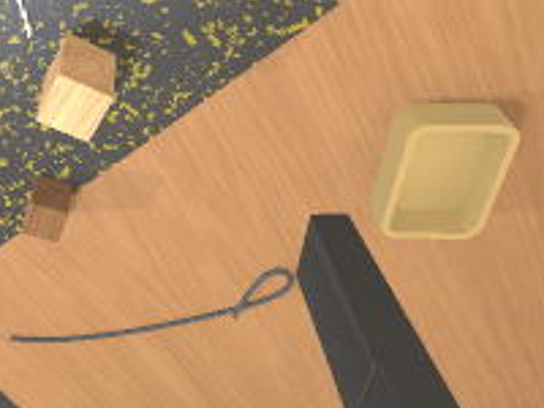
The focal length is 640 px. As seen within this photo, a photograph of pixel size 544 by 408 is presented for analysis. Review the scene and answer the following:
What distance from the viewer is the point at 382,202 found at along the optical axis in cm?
62.6

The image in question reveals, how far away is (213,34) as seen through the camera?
50.9cm

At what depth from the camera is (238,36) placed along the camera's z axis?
1.690 ft

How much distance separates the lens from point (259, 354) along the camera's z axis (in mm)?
782

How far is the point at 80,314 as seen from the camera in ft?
2.285

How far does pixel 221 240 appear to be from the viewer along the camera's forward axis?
65.8 centimetres

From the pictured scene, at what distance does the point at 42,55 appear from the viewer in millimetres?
490
